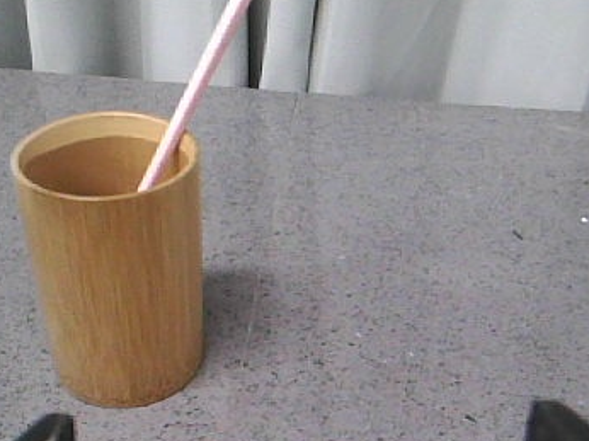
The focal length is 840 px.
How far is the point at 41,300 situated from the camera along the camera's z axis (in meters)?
0.403

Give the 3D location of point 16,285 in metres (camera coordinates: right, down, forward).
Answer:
(-0.166, 0.039, 0.502)

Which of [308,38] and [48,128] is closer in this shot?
[48,128]

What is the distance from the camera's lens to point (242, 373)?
44.9 centimetres

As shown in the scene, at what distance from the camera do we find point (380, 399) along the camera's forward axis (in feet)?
1.437

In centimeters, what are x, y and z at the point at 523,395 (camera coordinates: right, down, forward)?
(12.2, 9.3, 44.4)

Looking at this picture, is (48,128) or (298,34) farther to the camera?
(298,34)

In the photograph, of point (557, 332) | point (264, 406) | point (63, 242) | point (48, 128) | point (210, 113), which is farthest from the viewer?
point (210, 113)

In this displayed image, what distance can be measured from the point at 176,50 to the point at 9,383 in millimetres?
386

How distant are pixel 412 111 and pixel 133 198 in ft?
1.309

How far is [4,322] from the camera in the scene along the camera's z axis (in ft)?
1.559

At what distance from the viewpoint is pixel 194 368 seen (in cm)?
44.2

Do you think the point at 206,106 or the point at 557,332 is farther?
the point at 206,106

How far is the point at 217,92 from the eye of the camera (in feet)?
2.368

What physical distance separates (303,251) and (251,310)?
0.224 feet

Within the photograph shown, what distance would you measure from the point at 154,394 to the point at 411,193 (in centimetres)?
26.1

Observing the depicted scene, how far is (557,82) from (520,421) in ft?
1.226

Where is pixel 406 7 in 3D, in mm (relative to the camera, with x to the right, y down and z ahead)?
(92, -176, 698)

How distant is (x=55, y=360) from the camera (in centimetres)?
42.7

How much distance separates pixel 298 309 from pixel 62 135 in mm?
173

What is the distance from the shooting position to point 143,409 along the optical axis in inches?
16.73

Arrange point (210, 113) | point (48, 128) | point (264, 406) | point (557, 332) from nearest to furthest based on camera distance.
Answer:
point (48, 128)
point (264, 406)
point (557, 332)
point (210, 113)

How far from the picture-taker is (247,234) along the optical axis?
55.5 centimetres
